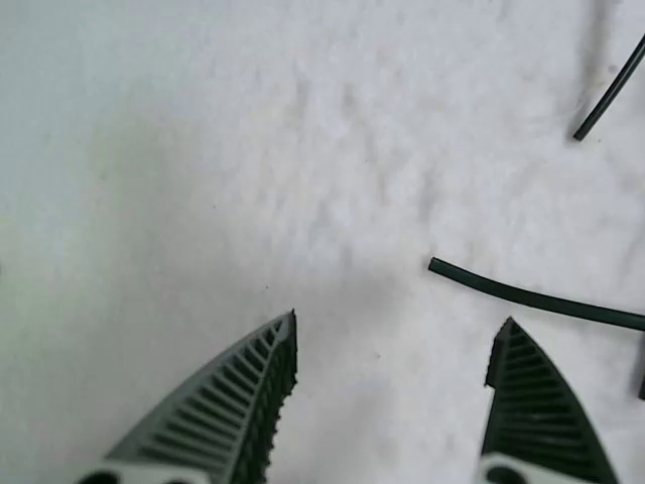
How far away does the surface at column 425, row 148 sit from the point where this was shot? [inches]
roughly 6.4 in

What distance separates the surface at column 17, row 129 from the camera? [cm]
roughly 18.6 cm

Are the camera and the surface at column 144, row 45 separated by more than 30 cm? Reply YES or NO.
NO

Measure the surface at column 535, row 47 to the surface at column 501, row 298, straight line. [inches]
roughly 3.5 in

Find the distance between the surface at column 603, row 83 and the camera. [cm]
roughly 15.8 cm

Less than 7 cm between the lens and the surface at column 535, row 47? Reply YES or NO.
NO

